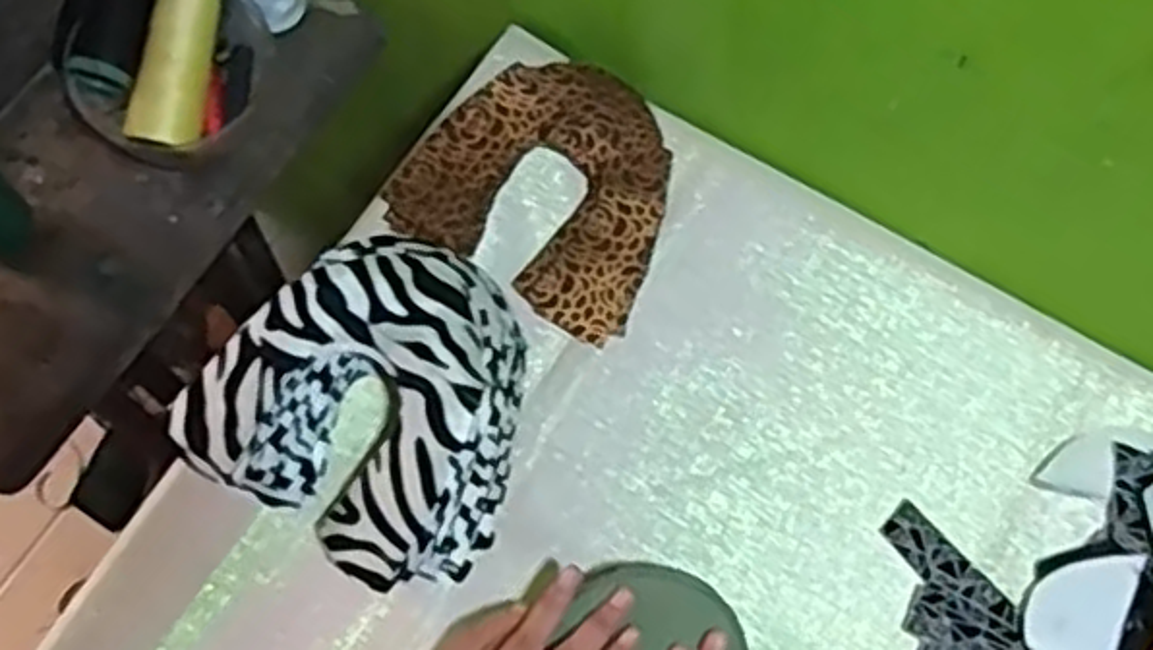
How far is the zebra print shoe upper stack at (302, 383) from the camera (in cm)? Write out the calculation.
Opposite edges: (215, 351), (492, 544)
Physical size ≈ 19.2 cm
Size in the image = √((492 - 215)² + (544 - 351)²) = 338 px
Focal length ≈ 1120 px
Distance from the camera = focal length · physical size / size in the image = 1120 · 19.2 / 338 = 63.6 cm
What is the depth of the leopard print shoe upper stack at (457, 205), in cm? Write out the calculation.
Opposite edges: (382, 187), (625, 329)
Physical size ≈ 17.8 cm
Size in the image = √((625 - 382)² + (329 - 187)²) = 281 px
Distance from the camera = focal length · physical size / size in the image = 1120 · 17.8 / 281 = 70.9 cm
